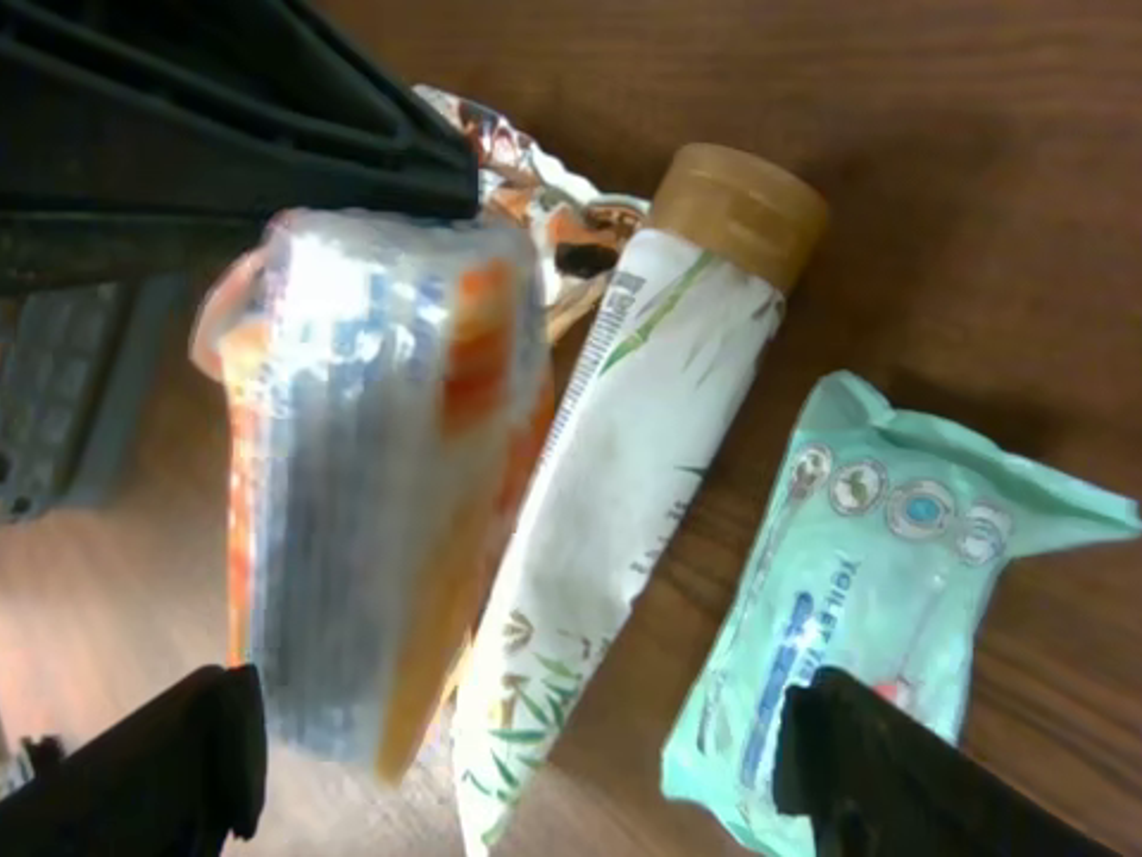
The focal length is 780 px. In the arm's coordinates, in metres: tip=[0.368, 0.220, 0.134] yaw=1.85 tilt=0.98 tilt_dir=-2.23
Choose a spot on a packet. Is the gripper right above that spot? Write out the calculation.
Packet: pixel (379, 479)
Spot straight below the gripper: (880, 694)
Gap right in the picture: about -0.001 m
Gap up in the picture: about 0.025 m
Picture right, in the arm's axes = (cos(yaw), sin(yaw)) = (cos(1.85), sin(1.85)) = (-0.276, 0.961)
Picture up, in the arm's axes = (-sin(yaw), cos(yaw)) = (-0.961, -0.276)
Move = gap right * picture right + gap up * picture up = -0.001 * (-0.276, 0.961) + 0.025 * (-0.961, -0.276) = (-0.024, -0.008) m
New position = tip + move = (0.368, 0.220) + (-0.024, -0.008) = (0.344, 0.212) m
Distance to move = sqrt((-0.024)^2 + (-0.008)^2) = 0.025 m
Lined up (within 0.02 m)? 0.025 >= 0.02, so no
